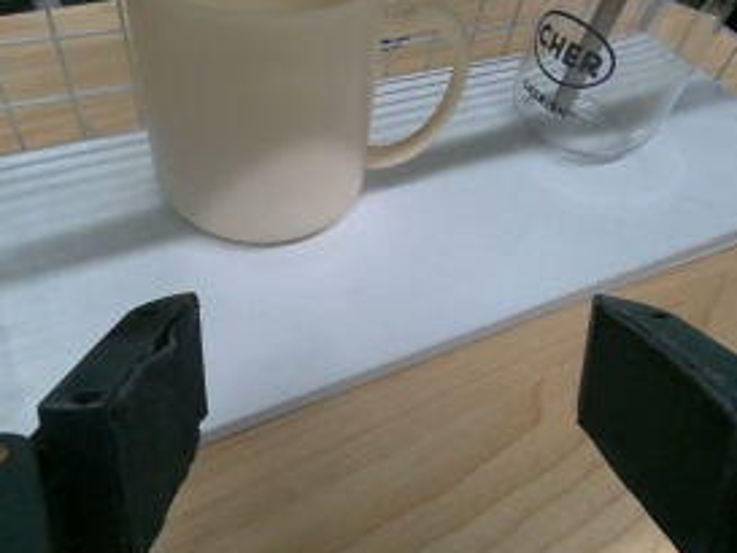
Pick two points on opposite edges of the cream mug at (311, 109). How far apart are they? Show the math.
Real size ≈ 11.0 cm
Opposite edges: (147, 109), (452, 109)
Size in the image = 452 - 147 = 305 px
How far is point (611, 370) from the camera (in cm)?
9.3
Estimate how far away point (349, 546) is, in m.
0.179
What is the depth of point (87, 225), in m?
0.228
